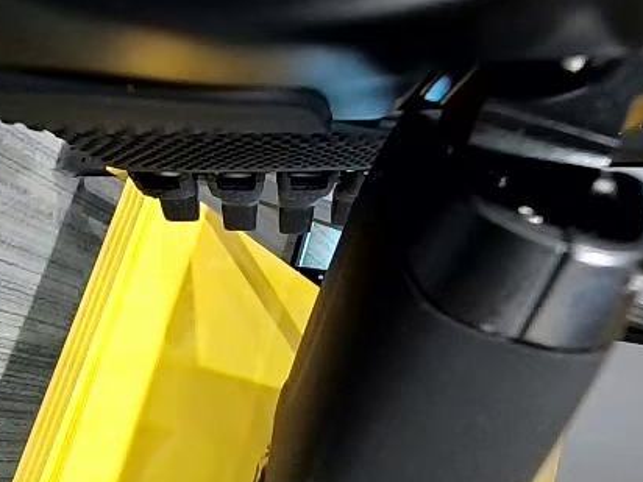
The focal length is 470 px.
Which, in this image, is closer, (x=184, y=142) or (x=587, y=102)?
(x=587, y=102)

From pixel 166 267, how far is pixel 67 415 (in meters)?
0.173

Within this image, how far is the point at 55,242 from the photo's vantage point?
0.566m

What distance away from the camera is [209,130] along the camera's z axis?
0.062 metres

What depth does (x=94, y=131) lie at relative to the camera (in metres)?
0.061

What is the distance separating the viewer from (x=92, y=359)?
0.437 meters

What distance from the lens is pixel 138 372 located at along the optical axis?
47.6 cm

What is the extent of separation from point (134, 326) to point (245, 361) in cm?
18.9

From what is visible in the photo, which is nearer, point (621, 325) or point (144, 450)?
point (621, 325)

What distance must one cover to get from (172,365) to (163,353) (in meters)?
0.021

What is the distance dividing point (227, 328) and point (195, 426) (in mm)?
124

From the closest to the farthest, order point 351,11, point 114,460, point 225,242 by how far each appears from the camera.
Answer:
1. point 351,11
2. point 114,460
3. point 225,242

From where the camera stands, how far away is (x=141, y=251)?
46.9 centimetres

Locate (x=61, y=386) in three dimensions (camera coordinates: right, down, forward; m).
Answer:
(-0.254, 0.142, 0.435)

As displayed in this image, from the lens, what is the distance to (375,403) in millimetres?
63

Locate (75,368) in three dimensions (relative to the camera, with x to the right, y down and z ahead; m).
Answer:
(-0.240, 0.125, 0.435)

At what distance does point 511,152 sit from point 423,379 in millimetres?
29

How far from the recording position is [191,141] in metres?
0.077

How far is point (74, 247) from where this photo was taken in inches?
23.13

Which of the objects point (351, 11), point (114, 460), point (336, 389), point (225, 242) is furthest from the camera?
point (225, 242)

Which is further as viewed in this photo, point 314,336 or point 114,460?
point 114,460

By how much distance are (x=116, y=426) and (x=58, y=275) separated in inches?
8.79

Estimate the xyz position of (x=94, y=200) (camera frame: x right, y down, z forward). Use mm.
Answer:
(-303, -54, 606)
